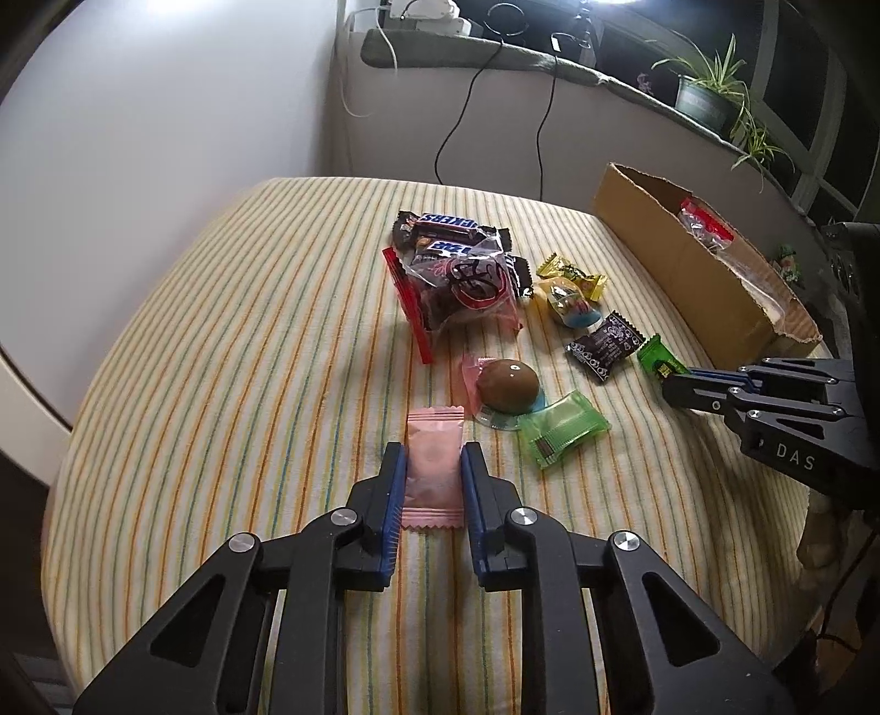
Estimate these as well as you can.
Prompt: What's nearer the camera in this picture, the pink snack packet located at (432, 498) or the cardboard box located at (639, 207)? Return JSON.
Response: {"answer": "pink snack packet"}

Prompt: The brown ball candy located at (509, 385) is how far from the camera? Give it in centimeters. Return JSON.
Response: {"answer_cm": 14.2}

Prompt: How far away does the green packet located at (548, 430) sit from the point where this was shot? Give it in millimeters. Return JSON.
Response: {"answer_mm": 135}

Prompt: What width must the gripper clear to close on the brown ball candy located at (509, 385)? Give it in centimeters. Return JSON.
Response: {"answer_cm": 2.8}

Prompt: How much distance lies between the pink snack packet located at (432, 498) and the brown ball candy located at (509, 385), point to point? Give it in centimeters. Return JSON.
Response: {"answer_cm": 5.7}

